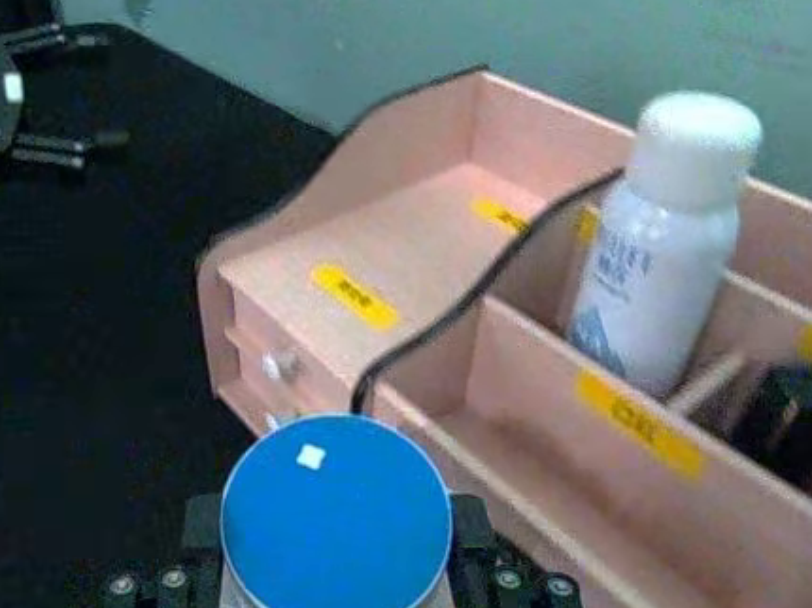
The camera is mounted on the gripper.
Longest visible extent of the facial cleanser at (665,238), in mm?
100

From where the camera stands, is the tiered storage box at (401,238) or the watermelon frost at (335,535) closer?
watermelon frost

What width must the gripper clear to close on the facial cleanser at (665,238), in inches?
1.7

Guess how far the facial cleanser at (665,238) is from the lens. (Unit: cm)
23.9

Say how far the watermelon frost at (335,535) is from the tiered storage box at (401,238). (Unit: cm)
23.9

